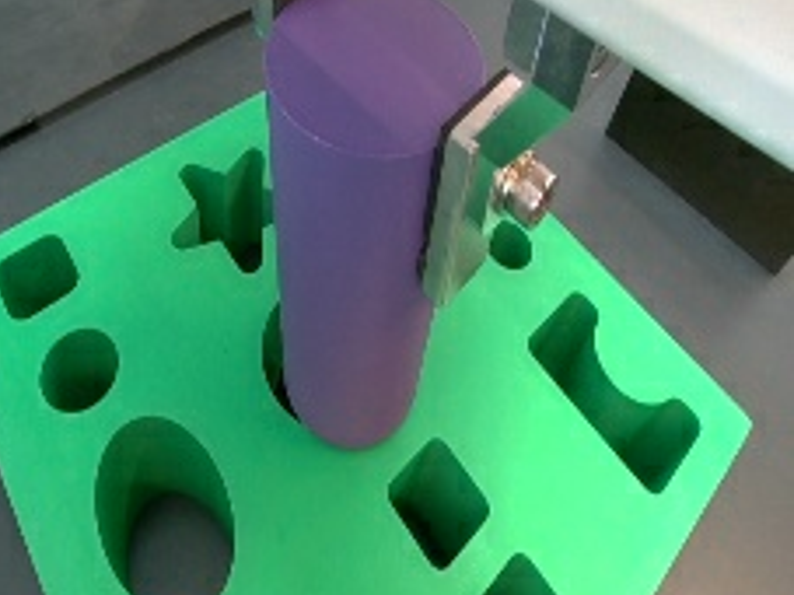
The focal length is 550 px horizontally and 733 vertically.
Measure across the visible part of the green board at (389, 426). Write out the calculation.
True size ~ 24.1 cm
Opposite edges: (31, 557), (656, 329)
Size in pixels = sqrt((656 - 31)**2 + (557 - 329)**2) = 665 px
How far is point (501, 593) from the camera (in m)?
0.200
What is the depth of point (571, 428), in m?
0.203
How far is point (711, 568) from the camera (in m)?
0.235
